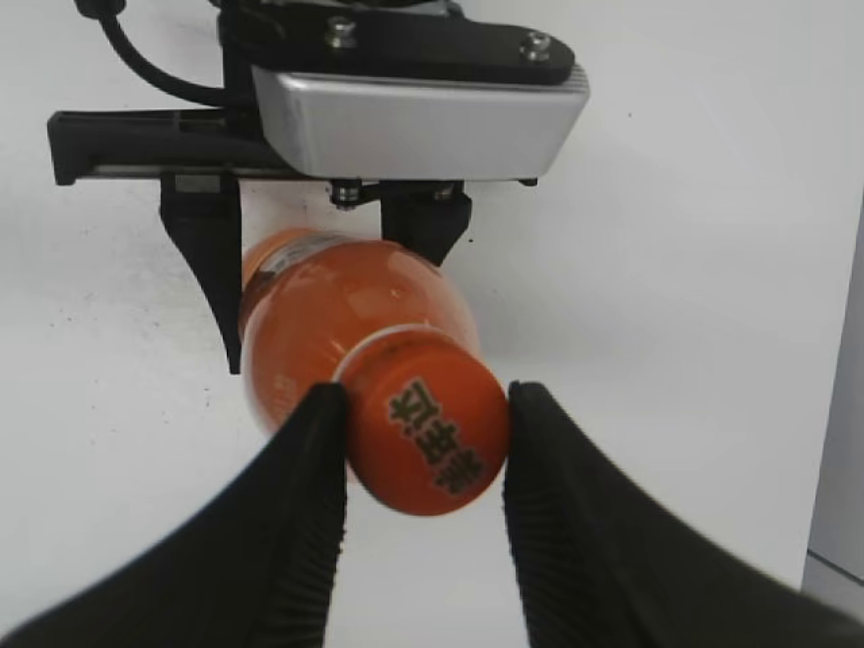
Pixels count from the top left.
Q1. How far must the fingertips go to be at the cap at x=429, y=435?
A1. 1.4cm

